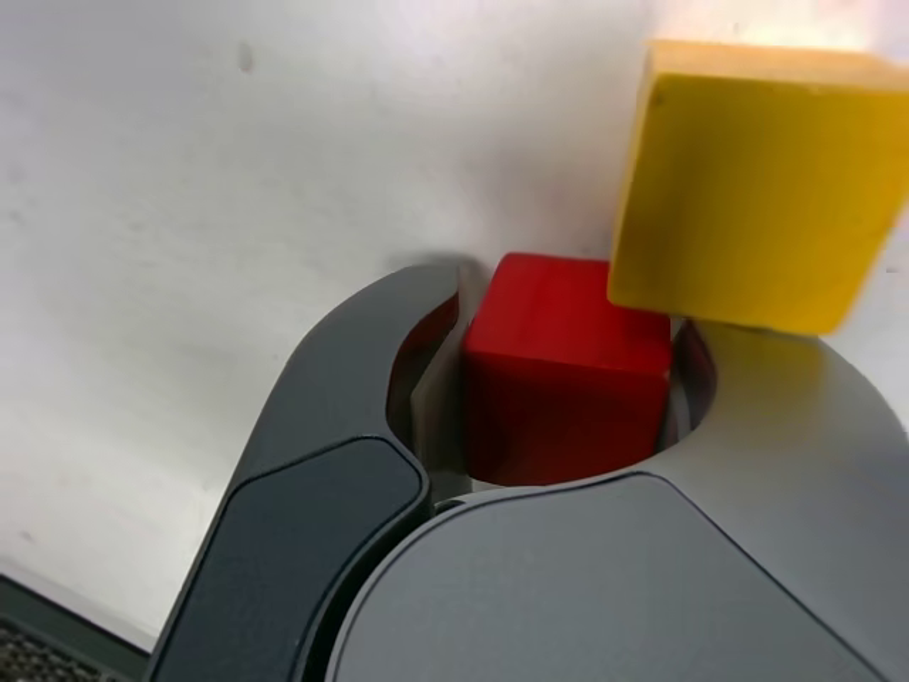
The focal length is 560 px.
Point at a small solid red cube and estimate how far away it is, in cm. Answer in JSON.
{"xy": [565, 368], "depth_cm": 9.9}
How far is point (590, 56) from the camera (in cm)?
10.8
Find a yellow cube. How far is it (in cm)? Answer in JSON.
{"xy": [769, 181], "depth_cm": 8.1}
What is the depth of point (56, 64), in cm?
13.7
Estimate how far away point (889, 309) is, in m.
0.12
